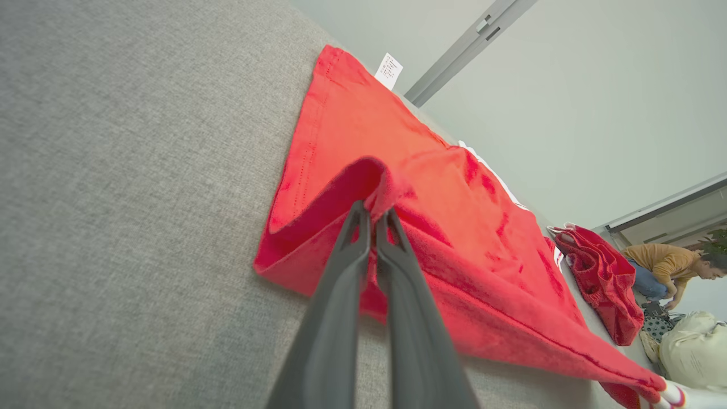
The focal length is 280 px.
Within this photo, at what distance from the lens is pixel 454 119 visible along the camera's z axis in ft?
2.50

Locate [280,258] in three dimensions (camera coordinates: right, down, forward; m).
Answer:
(-0.041, 0.031, 0.135)

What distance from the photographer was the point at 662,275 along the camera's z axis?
192.8 cm

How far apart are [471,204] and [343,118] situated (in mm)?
164

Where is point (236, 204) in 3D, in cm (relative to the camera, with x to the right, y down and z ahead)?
(-6.5, 0.5, 14.1)

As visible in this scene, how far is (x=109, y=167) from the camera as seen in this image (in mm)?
114

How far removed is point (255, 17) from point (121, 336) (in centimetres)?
25.2

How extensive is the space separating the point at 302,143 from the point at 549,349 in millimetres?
214

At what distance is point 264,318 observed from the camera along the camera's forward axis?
0.412 feet

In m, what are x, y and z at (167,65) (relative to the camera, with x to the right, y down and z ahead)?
(-0.114, -0.075, 0.155)

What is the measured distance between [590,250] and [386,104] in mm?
397

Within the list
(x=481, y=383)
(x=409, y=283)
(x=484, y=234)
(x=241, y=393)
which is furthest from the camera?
(x=484, y=234)

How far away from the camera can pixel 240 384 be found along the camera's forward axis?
11.0 cm

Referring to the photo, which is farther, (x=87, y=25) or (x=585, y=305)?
(x=585, y=305)

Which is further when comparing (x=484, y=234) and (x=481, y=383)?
(x=484, y=234)

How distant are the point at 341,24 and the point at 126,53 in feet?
1.78

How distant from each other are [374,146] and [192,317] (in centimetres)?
17.9

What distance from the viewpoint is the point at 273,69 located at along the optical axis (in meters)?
0.21

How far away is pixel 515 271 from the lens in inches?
10.35

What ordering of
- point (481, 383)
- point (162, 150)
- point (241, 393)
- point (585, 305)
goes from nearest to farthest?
1. point (241, 393)
2. point (162, 150)
3. point (481, 383)
4. point (585, 305)

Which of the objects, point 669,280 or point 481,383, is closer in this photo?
point 481,383

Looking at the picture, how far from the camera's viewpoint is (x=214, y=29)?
195 mm

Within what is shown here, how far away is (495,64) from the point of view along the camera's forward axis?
0.65m
